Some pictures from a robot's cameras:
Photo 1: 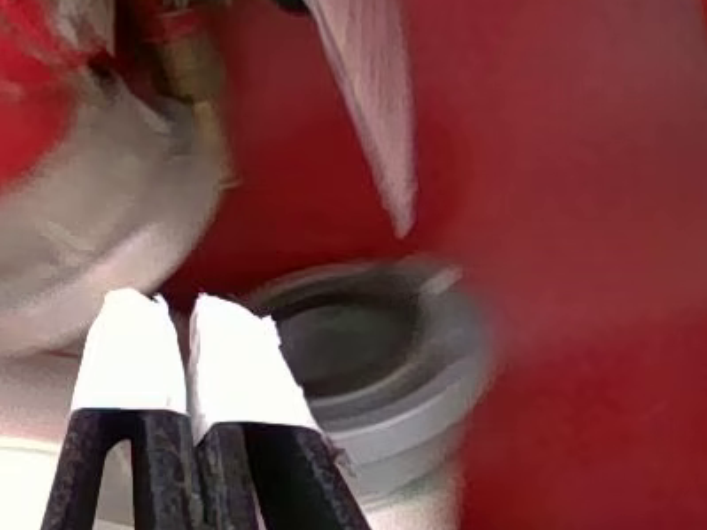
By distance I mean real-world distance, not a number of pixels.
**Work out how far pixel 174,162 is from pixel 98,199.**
about 2.9 centimetres

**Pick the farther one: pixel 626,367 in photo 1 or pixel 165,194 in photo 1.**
pixel 626,367 in photo 1

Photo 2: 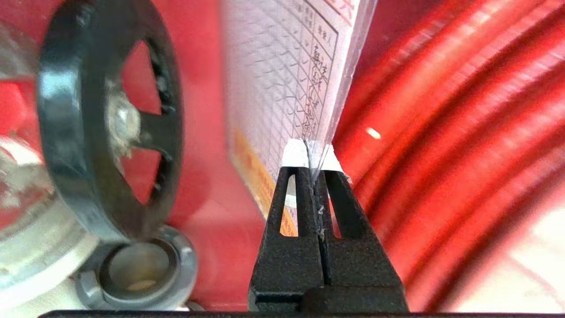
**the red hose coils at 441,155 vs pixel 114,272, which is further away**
pixel 114,272

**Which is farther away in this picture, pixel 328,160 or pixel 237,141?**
pixel 237,141

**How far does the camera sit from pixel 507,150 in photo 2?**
about 12.0 centimetres

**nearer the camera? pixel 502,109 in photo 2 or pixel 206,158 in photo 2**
pixel 502,109 in photo 2

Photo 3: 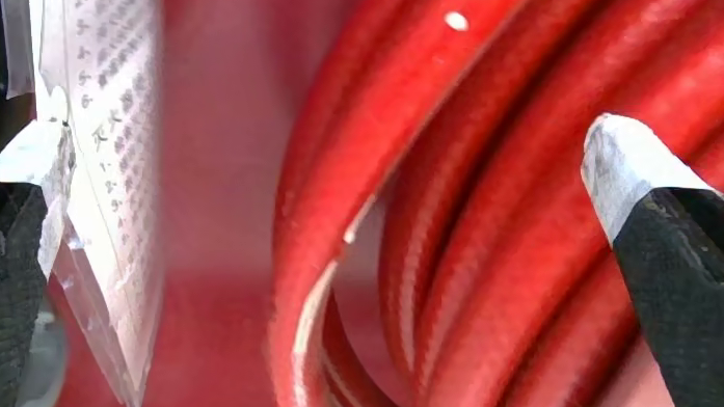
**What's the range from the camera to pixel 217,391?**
about 44.2 centimetres

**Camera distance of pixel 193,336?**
about 39.3 centimetres

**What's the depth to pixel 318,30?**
about 24.8 centimetres

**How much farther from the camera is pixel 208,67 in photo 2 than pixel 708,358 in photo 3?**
11.6 centimetres

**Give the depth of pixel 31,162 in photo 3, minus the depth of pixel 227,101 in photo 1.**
-31.9 centimetres

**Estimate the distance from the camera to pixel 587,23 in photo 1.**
about 41.3 centimetres

